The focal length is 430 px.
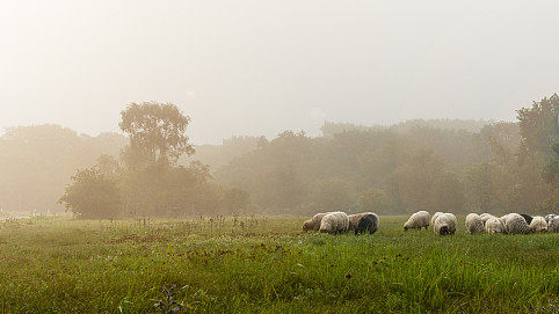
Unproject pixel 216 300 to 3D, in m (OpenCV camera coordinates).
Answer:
(-0.77, 1.85, 5.99)

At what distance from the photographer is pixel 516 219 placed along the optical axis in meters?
19.6

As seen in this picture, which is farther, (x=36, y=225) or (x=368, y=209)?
(x=368, y=209)

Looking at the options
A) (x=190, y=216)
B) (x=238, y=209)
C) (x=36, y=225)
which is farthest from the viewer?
(x=238, y=209)

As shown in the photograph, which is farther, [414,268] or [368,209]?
[368,209]

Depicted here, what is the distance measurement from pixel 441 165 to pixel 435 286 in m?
66.6

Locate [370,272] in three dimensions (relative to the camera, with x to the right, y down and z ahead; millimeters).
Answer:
(1642, 2034, 7577)

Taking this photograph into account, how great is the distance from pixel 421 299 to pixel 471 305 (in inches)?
28.4

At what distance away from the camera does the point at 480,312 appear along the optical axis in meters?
5.12

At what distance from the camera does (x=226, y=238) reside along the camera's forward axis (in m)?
18.2

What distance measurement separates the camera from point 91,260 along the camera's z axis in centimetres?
1196

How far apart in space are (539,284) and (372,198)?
63.7m

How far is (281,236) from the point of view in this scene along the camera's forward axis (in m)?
18.5

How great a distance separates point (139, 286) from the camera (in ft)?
21.6

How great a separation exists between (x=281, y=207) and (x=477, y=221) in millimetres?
54998

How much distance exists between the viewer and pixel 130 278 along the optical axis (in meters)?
6.97

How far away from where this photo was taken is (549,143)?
54.2 meters

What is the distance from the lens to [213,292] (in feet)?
22.2

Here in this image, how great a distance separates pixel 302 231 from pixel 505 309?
60.9ft

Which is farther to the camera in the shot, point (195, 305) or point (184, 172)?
point (184, 172)

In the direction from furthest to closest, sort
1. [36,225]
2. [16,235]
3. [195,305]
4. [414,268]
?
[36,225], [16,235], [414,268], [195,305]

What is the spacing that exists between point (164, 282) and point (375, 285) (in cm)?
321

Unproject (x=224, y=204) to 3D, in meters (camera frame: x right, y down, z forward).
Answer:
(-7.16, 6.40, 62.43)
